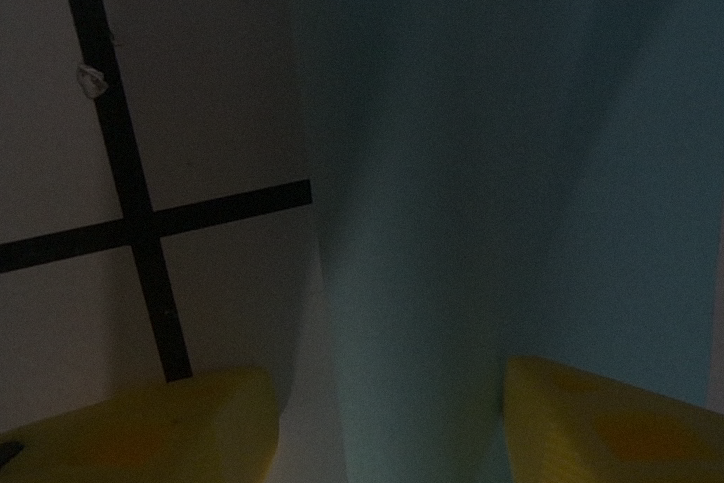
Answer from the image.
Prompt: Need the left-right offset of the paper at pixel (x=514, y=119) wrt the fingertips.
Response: Should be 23 mm right.

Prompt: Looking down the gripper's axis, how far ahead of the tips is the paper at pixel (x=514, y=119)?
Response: 19 mm forward.

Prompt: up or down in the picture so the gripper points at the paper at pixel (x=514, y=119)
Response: Shift up.

